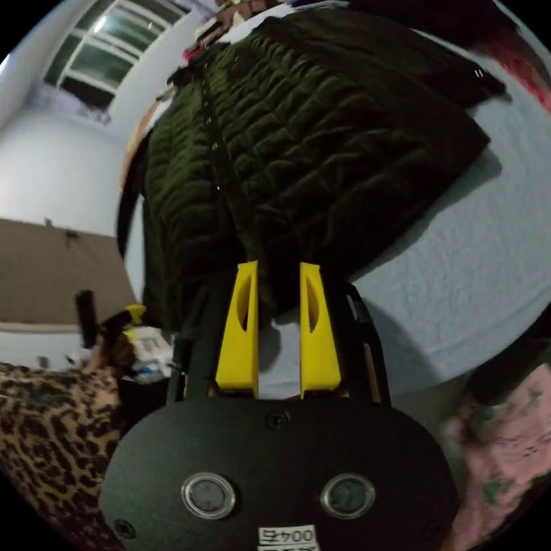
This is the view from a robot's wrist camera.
The real-world distance between the point at [159, 137] and the point at [274, 185] is approximately 34.8 cm.
Of the point at [295, 273] and the point at [224, 226], the camera is closer to the point at [295, 273].
Looking at the point at [159, 137] and the point at [368, 185], what sits nearer the lens is the point at [368, 185].
